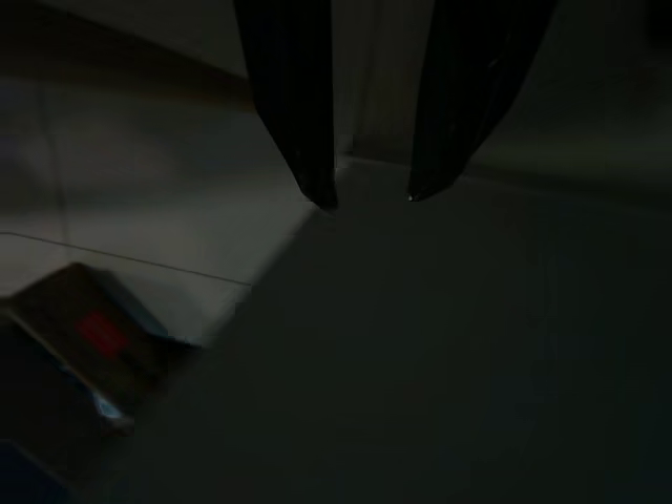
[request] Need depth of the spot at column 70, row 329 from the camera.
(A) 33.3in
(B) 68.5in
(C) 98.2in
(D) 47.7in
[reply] A
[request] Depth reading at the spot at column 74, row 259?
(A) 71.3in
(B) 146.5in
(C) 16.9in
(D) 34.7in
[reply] D
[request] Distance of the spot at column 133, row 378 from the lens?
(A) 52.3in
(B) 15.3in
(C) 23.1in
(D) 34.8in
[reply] D
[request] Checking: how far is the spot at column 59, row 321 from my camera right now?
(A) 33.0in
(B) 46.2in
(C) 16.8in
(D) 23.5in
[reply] A
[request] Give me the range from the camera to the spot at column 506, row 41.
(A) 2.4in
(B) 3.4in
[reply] A
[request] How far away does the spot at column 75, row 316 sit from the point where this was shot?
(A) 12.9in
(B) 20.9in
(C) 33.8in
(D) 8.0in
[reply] C
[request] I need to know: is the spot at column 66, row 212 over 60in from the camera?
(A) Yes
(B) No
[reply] B
